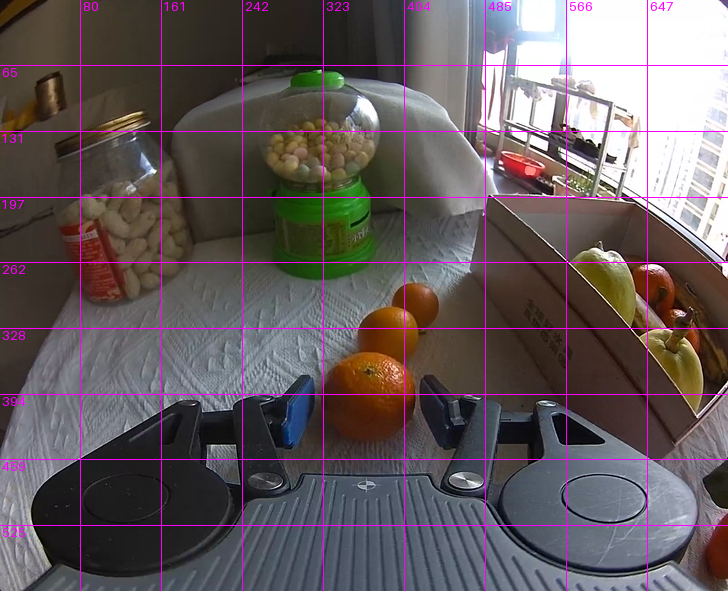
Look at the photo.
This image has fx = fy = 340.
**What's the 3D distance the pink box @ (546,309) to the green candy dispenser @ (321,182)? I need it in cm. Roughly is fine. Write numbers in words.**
seventeen centimetres

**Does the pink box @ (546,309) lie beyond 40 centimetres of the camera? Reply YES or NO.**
NO

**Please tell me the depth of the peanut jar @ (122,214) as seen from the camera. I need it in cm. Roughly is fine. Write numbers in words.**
twenty centimetres

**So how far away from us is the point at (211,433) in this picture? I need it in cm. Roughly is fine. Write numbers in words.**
eight centimetres

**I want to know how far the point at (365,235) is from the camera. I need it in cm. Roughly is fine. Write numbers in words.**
twenty-six centimetres

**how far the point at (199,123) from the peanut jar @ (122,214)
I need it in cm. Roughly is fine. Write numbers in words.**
ten centimetres

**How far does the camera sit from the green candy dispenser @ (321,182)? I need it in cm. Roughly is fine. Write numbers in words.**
twenty-two centimetres

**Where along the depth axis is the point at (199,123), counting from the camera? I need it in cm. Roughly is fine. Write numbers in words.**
twenty-four centimetres

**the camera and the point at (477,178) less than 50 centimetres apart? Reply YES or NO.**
YES

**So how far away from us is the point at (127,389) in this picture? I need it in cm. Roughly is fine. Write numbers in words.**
seventeen centimetres

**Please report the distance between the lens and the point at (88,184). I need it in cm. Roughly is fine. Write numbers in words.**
eighteen centimetres

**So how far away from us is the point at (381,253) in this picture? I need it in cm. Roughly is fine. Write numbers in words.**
twenty-nine centimetres

